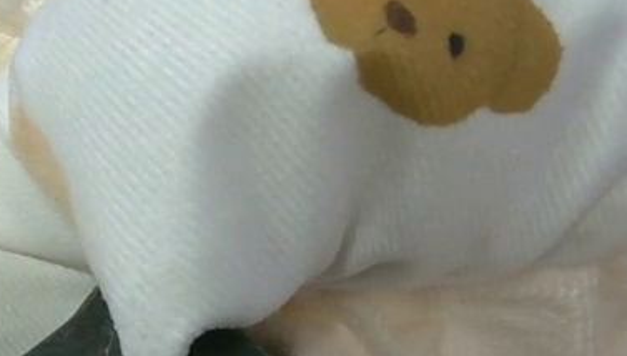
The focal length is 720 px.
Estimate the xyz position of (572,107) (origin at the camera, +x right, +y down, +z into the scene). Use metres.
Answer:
(0.041, -0.011, 0.124)

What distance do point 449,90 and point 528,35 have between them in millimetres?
17

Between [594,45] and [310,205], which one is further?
[594,45]

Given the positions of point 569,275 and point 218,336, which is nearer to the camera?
point 218,336

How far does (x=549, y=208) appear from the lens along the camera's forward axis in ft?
0.411

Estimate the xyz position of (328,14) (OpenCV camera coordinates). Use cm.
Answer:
(0.2, -2.3, 10.4)

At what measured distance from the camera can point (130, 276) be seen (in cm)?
9.7

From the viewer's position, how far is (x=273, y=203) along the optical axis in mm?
101

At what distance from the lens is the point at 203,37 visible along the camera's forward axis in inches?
3.95

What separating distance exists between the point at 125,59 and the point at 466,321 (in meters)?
0.080

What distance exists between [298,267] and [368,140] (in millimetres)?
21

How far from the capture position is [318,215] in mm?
105

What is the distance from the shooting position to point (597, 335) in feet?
0.485

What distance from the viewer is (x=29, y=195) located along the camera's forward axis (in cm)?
13.3

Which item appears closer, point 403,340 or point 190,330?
point 190,330

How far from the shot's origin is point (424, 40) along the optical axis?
4.27 inches

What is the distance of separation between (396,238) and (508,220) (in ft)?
0.066

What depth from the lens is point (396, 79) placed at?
107mm

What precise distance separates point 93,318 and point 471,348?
0.234 ft

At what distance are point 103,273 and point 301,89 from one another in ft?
0.126

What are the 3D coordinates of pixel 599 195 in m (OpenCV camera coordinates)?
(0.047, 0.003, 0.130)
